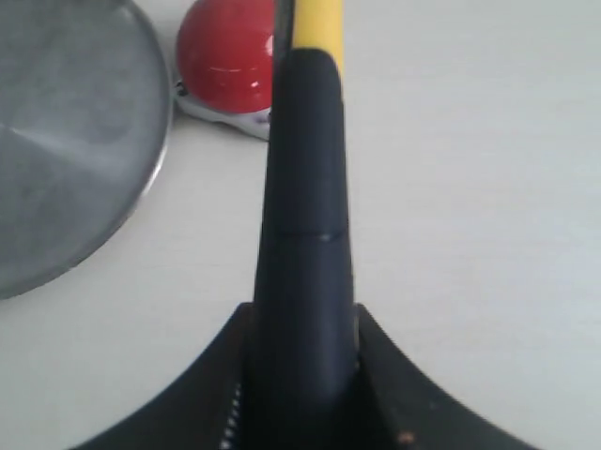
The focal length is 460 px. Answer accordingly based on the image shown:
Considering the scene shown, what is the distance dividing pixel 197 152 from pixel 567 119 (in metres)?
0.271

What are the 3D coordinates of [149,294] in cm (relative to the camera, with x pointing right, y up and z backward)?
(-10.1, -5.9, -31.5)

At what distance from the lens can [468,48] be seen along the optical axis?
0.360 metres

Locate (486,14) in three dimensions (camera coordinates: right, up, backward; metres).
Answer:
(0.148, 0.152, -0.368)

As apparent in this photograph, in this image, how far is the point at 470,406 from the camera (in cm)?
28.5

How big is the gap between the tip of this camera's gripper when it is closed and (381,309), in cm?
19.5

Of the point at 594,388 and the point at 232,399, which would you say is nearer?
the point at 232,399

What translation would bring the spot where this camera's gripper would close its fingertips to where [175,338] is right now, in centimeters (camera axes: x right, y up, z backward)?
(-8.0, -5.4, -18.4)

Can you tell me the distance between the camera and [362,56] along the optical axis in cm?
36.2

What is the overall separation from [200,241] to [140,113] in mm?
112

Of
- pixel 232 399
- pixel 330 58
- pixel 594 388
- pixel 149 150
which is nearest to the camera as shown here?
pixel 232 399

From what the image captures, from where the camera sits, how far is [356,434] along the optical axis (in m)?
0.064

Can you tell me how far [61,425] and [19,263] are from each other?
0.112 metres

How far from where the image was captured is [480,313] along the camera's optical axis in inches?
11.83

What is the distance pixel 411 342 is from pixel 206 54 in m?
0.226

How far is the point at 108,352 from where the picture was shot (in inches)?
11.97

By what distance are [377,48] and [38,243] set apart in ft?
0.950

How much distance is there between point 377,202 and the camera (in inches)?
12.84

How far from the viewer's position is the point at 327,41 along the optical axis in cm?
10.5

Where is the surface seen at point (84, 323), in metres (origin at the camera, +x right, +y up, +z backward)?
(-0.142, -0.078, -0.311)

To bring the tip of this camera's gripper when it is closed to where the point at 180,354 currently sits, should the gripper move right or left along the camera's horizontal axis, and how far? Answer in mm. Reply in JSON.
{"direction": "left", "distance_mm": 76}

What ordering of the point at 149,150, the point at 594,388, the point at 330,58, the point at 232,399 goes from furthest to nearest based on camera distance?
the point at 149,150 > the point at 594,388 > the point at 330,58 > the point at 232,399

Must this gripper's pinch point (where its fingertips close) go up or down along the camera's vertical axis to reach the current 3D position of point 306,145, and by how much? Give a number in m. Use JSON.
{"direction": "up", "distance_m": 0.044}

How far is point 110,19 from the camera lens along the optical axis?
0.374 metres

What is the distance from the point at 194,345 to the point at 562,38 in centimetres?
35.2

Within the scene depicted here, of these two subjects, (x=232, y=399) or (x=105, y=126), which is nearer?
(x=232, y=399)

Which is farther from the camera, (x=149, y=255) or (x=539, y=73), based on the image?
(x=539, y=73)
